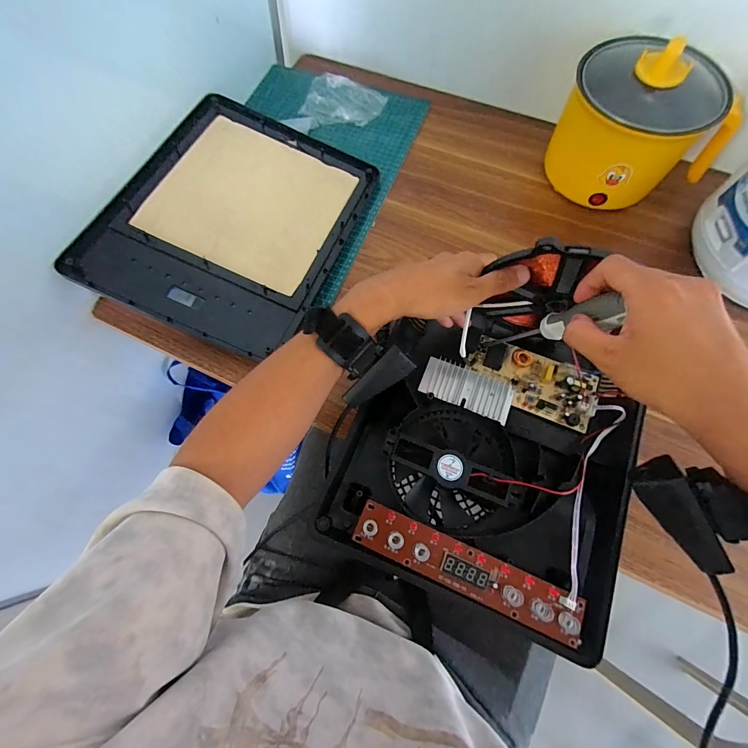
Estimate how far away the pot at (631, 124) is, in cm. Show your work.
Endpoints: (556, 123), (742, 123)
Physical span ≈ 24.4 cm
Span in pixels = 742 − 556 = 186 px
Focal length ≈ 350 px
Depth = focal length × physical span ÷ span in pixels = 350 × 24.4 ÷ 186 = 45.9 cm
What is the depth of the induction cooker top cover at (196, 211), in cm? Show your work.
Endpoints: (109, 200), (313, 304)
Physical span ≈ 30.6 cm
Span in pixels = √((313 − 109)² + (304 − 200)²) = 229 px
Depth = focal length × physical span ÷ span in pixels = 350 × 30.6 ÷ 229 = 46.8 cm
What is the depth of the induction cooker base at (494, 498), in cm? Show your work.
Endpoints: (348, 430), (623, 541)
Physical span ≈ 31.2 cm
Span in pixels = √((623 − 348)² + (541 − 430)²) = 297 px
Depth = focal length × physical span ÷ span in pixels = 350 × 31.2 ÷ 297 = 36.8 cm
